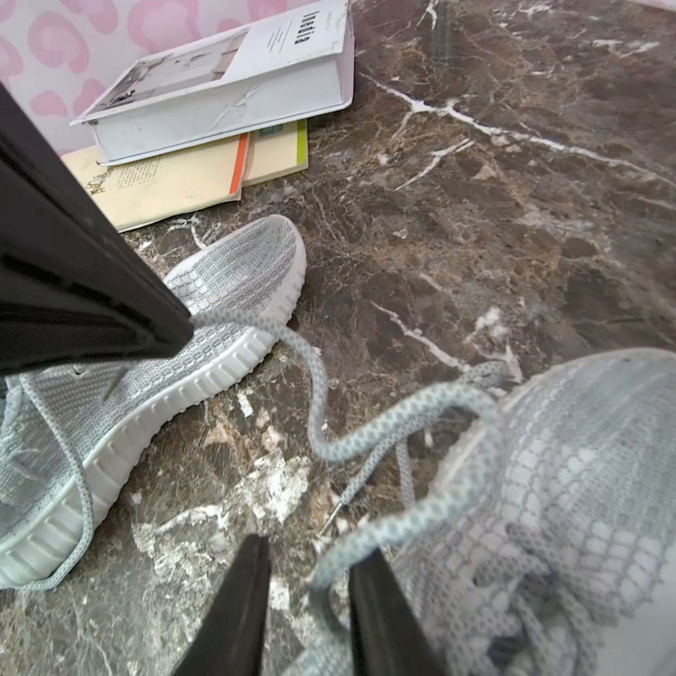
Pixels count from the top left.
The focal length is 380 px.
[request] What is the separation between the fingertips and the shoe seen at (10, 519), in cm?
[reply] 16 centimeters
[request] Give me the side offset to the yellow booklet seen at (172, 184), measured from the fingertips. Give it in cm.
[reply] 13 centimeters left
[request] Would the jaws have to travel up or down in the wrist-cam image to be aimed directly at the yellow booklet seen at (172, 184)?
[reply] up
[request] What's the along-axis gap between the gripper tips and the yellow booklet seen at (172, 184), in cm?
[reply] 32 centimeters
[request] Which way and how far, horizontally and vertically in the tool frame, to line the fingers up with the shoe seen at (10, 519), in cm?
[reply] 14 centimeters left, 6 centimeters down
